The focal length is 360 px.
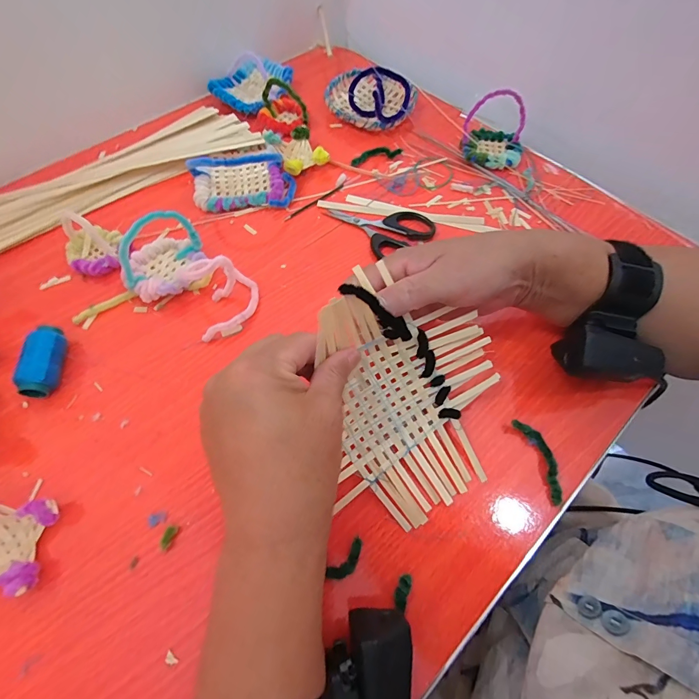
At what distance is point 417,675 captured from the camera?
20.9 centimetres

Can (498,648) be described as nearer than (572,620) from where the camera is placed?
No

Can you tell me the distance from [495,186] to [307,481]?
1.246 feet

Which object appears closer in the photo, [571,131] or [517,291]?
[517,291]

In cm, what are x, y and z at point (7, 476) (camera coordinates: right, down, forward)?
(-24.6, 9.1, 26.2)

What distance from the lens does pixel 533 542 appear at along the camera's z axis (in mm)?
244

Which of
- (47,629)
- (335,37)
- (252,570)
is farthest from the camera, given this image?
(335,37)

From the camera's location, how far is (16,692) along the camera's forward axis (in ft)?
0.677

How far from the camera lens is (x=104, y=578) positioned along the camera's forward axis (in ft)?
0.758

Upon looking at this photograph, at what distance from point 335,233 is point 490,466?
0.254 m

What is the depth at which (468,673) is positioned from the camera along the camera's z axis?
0.289 metres

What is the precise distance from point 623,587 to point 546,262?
0.636 feet

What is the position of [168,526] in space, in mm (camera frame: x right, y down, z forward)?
(-121, 118, 244)

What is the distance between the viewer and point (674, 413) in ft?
1.638

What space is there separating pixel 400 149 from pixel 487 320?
0.771 feet

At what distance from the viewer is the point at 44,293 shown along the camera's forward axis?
0.333 m

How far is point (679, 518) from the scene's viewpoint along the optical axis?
209 mm

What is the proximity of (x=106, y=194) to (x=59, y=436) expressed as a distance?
26.3cm

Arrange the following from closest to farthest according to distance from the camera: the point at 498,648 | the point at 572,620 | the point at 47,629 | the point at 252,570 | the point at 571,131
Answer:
the point at 252,570
the point at 572,620
the point at 47,629
the point at 498,648
the point at 571,131

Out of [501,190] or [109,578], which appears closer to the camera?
[109,578]

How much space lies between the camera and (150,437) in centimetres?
27.3

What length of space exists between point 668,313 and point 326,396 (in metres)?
0.248

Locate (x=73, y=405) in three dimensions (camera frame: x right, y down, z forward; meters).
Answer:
(-0.216, 0.044, 0.285)
